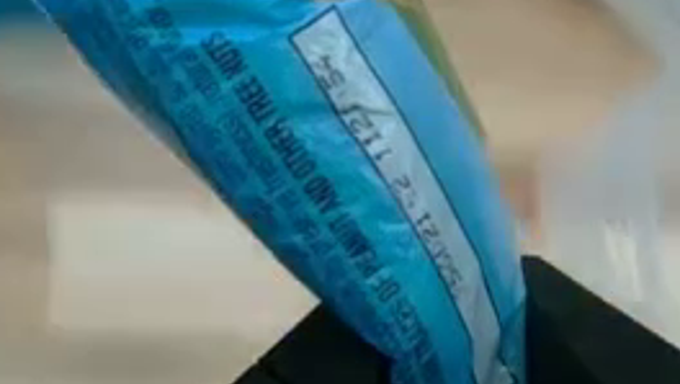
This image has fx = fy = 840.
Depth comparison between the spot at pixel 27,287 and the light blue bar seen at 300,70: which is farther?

the spot at pixel 27,287

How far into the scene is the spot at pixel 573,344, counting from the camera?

7.8 centimetres

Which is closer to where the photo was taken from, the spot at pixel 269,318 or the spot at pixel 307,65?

the spot at pixel 307,65

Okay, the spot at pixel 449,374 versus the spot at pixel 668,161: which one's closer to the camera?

the spot at pixel 449,374

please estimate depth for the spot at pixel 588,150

34.8 centimetres

